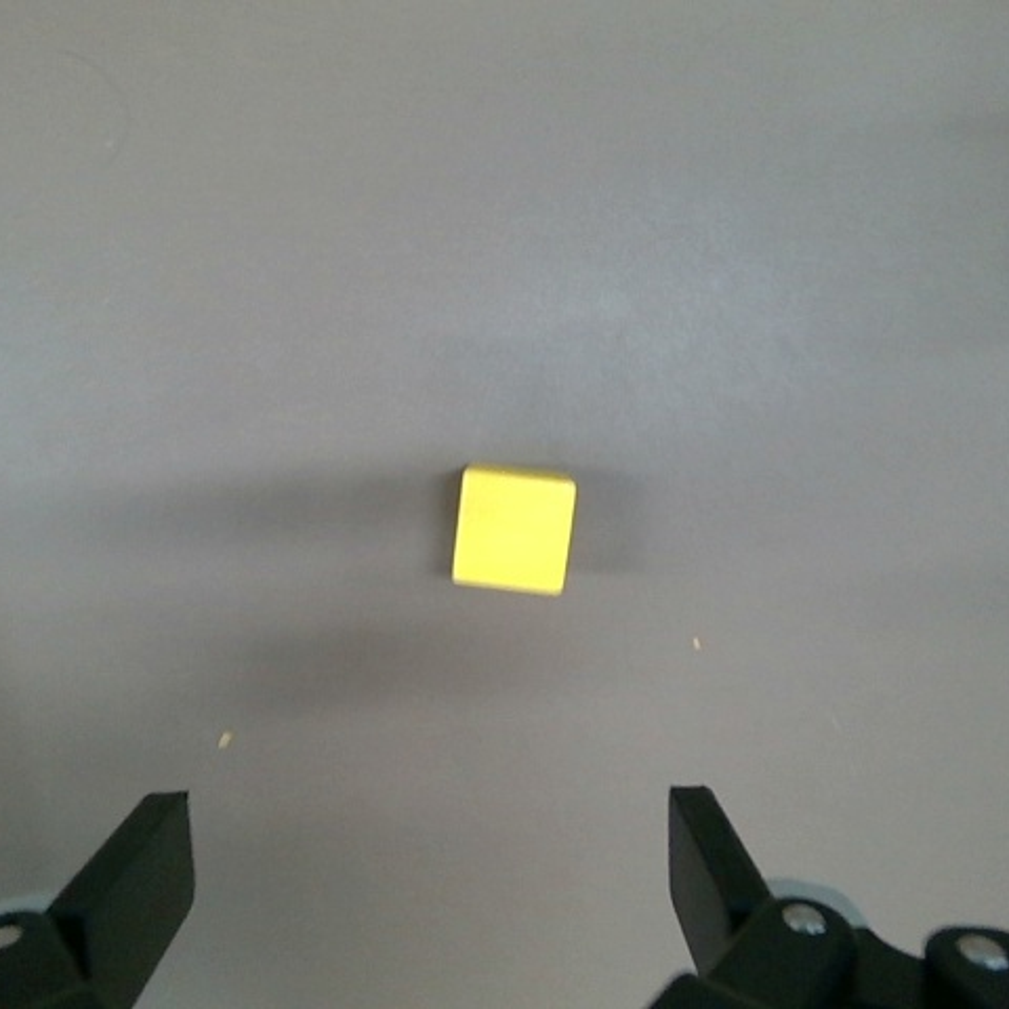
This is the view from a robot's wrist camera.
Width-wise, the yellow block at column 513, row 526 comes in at 4.9 cm.
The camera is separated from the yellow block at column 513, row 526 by 36.0 cm.
